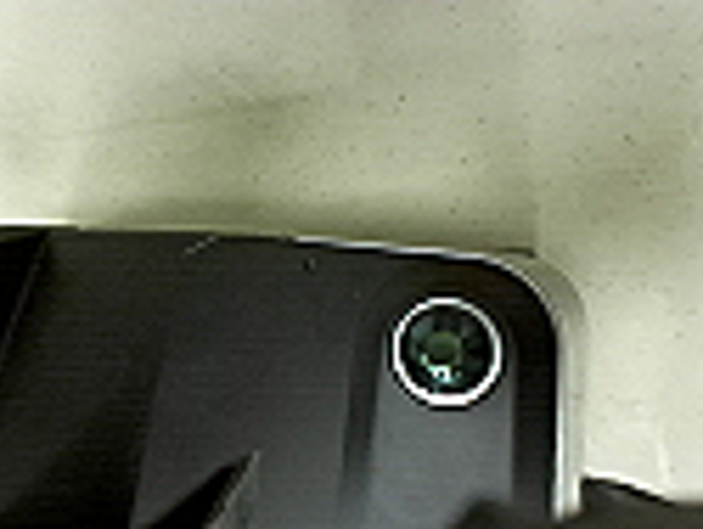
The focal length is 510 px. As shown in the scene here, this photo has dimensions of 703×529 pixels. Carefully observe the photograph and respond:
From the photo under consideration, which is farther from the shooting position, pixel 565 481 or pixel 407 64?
pixel 407 64

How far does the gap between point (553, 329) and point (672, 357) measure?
29.7 centimetres

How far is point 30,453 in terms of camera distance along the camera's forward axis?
1.200 feet

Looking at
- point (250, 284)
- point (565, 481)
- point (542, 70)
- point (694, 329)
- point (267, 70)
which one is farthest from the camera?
point (267, 70)

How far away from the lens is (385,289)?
0.890 feet

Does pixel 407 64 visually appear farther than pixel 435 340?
Yes

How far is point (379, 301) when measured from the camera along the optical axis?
10.66 inches

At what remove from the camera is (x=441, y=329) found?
9.77 inches

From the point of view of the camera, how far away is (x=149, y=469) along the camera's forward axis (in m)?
0.295

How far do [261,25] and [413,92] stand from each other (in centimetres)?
23.6

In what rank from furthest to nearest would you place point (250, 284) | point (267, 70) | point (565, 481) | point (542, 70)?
point (267, 70) → point (542, 70) → point (250, 284) → point (565, 481)

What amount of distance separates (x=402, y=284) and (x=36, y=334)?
12.23 inches

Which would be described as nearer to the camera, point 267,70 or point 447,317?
point 447,317

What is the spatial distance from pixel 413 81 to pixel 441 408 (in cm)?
43.8

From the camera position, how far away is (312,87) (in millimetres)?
628

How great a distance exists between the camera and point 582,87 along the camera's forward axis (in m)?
0.525

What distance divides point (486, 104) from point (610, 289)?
23.2 centimetres

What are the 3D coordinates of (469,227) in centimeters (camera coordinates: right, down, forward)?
(12.5, -3.9, 54.2)

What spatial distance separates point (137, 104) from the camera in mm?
717

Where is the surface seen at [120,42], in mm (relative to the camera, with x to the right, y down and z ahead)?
(-341, -329, 743)

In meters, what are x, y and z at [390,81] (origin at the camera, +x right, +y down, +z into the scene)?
(0.046, -0.214, 0.595)

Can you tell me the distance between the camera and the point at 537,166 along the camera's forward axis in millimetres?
528

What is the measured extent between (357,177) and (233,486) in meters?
0.502
